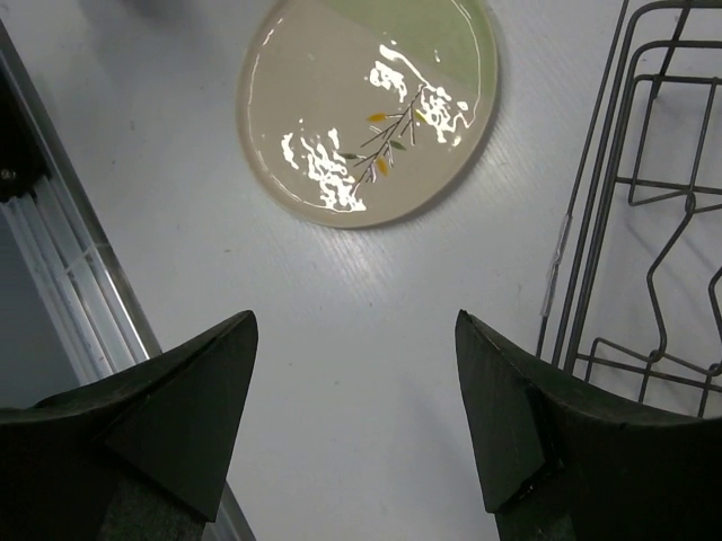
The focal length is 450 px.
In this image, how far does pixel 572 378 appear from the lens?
0.091 meters

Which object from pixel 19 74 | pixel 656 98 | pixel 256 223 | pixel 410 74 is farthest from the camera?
pixel 19 74

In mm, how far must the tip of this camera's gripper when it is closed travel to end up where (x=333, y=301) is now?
199

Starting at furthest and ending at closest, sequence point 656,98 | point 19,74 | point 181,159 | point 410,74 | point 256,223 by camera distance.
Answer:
point 19,74 → point 181,159 → point 256,223 → point 410,74 → point 656,98

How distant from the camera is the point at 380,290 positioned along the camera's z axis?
1.094 feet

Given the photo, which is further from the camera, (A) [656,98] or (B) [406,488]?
(B) [406,488]

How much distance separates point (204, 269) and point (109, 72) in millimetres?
227

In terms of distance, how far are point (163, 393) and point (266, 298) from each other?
28.6 cm

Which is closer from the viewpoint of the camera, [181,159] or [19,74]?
[181,159]

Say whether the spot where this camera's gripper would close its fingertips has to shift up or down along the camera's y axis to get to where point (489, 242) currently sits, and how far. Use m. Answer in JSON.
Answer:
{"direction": "up", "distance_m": 0.036}

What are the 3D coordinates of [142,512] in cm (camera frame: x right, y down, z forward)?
(-4.1, 4.4, 7.8)

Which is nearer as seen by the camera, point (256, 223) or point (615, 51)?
point (615, 51)

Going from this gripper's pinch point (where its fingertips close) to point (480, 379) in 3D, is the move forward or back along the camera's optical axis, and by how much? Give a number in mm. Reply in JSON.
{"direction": "back", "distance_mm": 36}

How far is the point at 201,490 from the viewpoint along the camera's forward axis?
0.337 feet

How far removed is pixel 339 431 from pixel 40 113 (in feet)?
1.487

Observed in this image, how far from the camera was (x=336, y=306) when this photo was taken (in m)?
0.346

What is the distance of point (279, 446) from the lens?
361 millimetres

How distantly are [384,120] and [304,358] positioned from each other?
195 millimetres

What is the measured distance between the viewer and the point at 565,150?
0.292 meters

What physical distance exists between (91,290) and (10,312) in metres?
0.125

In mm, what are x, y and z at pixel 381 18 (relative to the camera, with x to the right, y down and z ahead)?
(9, -189, 334)

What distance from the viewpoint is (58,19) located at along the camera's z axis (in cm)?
45.8

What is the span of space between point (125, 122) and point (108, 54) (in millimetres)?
74

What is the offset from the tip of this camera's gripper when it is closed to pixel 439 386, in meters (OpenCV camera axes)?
(0.055, 0.066, 0.169)

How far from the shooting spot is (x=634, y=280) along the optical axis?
277 mm

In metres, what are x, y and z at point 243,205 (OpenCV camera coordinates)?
(-0.108, -0.053, 0.376)

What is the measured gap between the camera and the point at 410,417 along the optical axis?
12.77 inches
